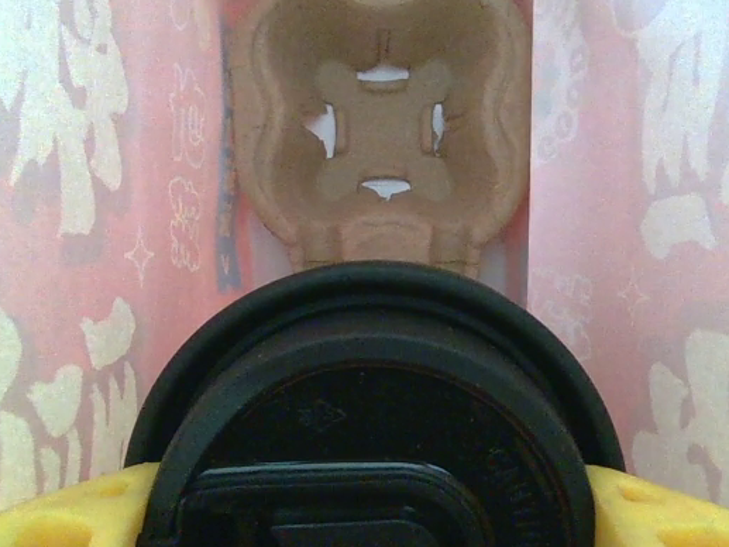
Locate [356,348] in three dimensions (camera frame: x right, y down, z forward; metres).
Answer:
(-0.001, 0.010, 0.075)

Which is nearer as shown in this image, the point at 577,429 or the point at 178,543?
the point at 178,543

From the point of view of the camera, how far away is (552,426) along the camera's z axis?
7.4cm

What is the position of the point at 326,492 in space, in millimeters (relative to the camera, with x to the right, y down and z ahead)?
(-5, 30, 74)

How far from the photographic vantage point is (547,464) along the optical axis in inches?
2.93

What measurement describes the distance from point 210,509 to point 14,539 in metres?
0.023

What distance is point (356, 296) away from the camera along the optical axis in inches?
3.58

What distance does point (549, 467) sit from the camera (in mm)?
75

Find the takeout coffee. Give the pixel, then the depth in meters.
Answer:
[377, 436], 0.076 meters

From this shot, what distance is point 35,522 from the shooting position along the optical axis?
6.9 centimetres

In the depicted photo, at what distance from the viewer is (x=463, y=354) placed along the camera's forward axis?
2.92 inches

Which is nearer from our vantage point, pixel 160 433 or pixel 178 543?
pixel 178 543

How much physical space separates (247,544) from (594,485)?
0.051 metres

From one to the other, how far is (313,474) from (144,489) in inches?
1.02

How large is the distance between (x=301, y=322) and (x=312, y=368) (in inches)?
0.55

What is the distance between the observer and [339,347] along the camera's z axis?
0.075 m

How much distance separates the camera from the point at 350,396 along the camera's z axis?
7.5 centimetres
